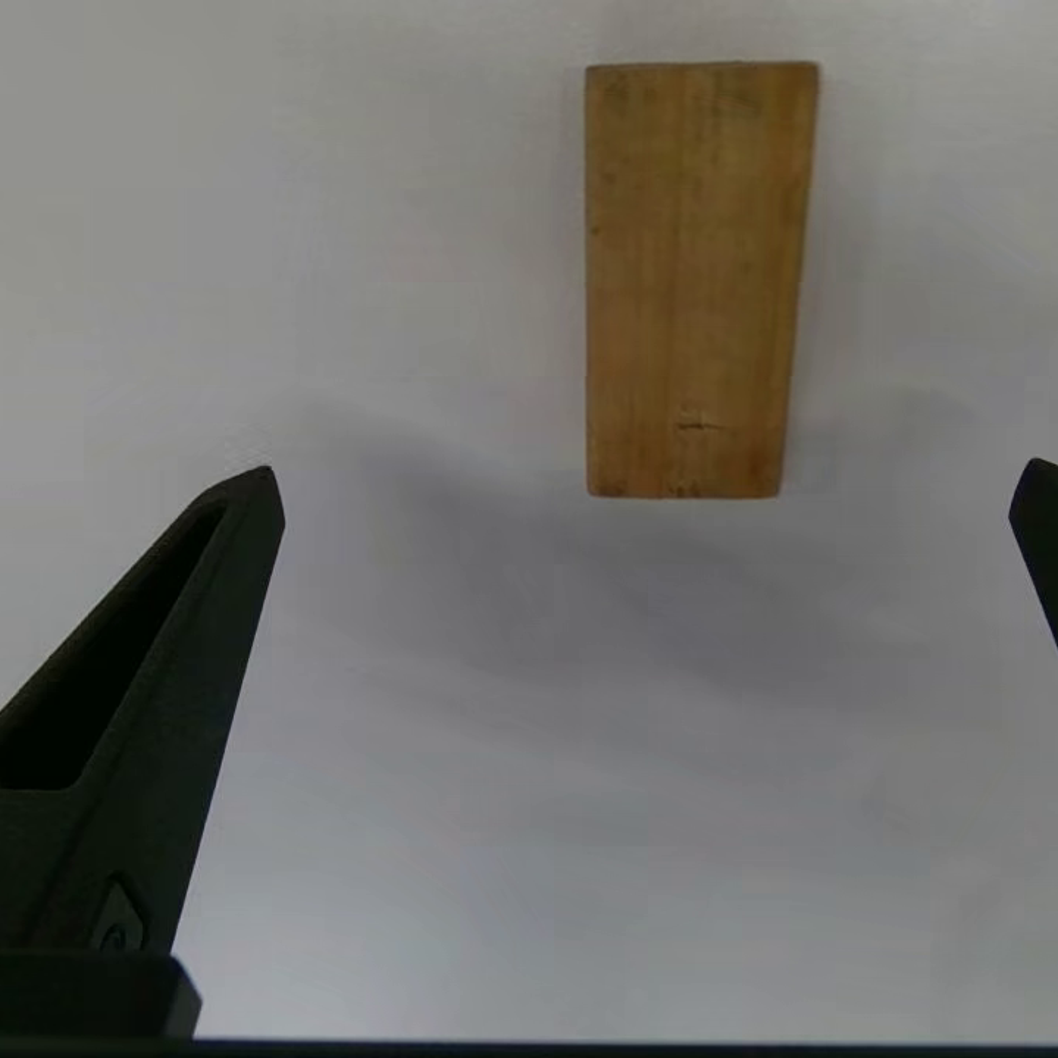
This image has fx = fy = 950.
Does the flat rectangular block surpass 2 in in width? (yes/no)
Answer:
no
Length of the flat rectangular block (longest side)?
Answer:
2.2 in
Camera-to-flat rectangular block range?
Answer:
4.9 in
